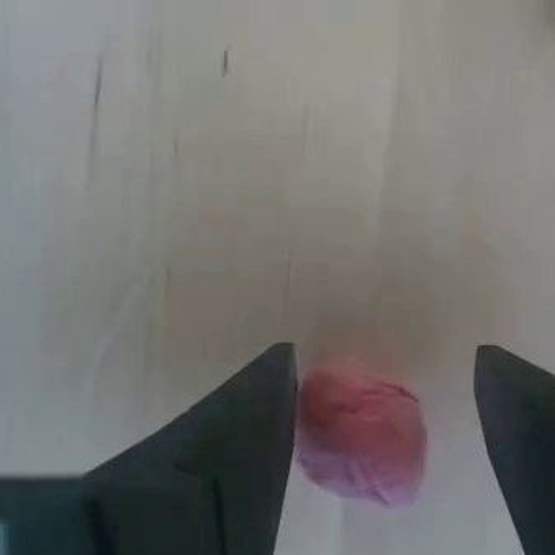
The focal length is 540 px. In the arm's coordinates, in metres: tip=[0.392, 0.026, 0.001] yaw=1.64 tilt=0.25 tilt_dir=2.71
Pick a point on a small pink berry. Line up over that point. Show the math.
Small pink berry: at (362, 431)
Spot straight below the gripper: (381, 384)
Error right in the picture ≈ -0.005 m
Error up in the picture ≈ -0.007 m
Picture right, in the arm's axes = (cos(yaw), sin(yaw)) = (cos(1.64), sin(1.64)) = (-0.069, 0.998)
Picture up, in the arm's axes = (-sin(yaw), cos(yaw)) = (-0.998, -0.069)
Move = error right × picture right + error up × picture up = -0.005 × (-0.069, 0.998) + (-0.007) × (-0.998, -0.069) = (0.007, -0.005) m
Target = tip + move = (0.392, 0.026) + (0.007, -0.005) = (0.399, 0.021) m
Length of the move = √(0.007² + (-0.005)²) = 0.009 m
Already lined up (within 0.02 m)? 0.009 < 0.02, so yes
